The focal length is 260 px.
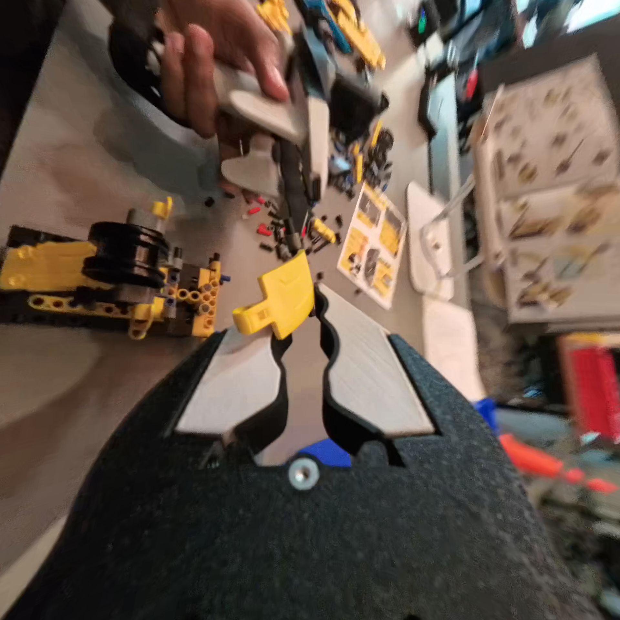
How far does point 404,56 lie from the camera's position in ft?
1.925

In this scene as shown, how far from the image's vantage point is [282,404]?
0.234 feet

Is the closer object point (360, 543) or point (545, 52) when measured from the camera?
point (360, 543)

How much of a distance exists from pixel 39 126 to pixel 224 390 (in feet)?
0.816

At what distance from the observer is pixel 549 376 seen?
1.373 meters

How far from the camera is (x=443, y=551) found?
0.042 metres

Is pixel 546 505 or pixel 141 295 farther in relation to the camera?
pixel 546 505

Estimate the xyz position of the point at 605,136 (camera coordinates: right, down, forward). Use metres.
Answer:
(0.376, -0.220, 0.331)

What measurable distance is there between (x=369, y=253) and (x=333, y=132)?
186 millimetres

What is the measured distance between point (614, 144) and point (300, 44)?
1.377 feet

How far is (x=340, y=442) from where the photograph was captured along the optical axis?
3.00 inches

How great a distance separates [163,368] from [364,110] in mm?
290

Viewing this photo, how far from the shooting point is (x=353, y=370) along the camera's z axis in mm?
81

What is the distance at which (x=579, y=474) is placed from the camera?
207.2cm

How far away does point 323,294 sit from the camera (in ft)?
0.402

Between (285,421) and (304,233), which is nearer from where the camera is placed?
(285,421)

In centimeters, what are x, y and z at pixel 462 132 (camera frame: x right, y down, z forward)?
(127.9, -149.1, 218.5)
